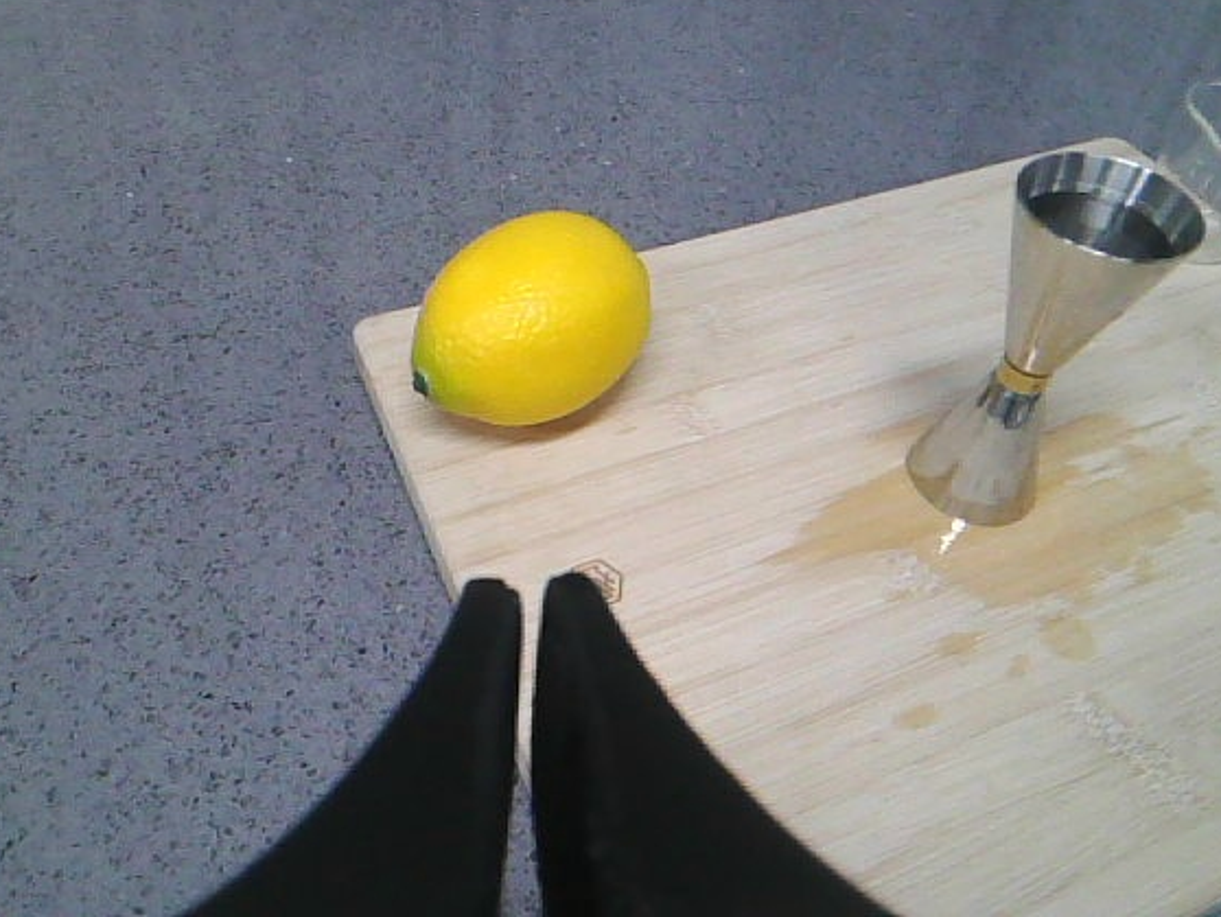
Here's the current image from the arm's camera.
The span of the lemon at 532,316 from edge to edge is 8 cm.
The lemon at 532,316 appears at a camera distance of 33 cm.
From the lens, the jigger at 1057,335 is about 30 cm away.
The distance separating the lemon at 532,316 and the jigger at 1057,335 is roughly 15 cm.
